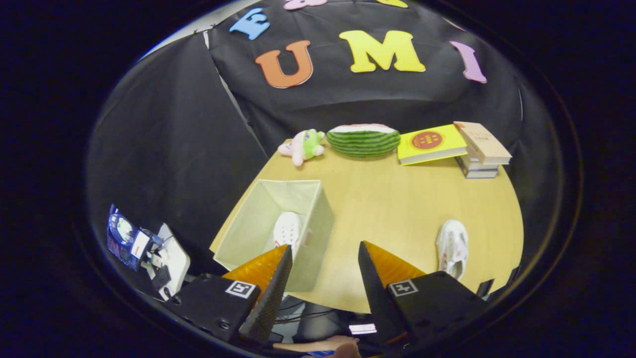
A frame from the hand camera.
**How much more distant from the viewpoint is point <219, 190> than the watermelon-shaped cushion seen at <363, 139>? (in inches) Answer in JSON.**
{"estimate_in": 14.3}

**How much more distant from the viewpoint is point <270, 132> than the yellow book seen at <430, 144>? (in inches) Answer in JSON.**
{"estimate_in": 19.0}

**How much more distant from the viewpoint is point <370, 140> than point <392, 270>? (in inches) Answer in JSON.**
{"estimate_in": 17.8}

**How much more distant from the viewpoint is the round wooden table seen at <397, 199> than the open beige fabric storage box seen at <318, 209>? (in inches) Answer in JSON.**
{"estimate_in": 4.9}

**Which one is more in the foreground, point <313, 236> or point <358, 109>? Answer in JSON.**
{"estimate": "point <313, 236>"}

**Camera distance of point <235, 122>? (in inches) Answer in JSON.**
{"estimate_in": 34.3}

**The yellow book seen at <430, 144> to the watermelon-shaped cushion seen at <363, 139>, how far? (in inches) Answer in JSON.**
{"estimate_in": 10.4}

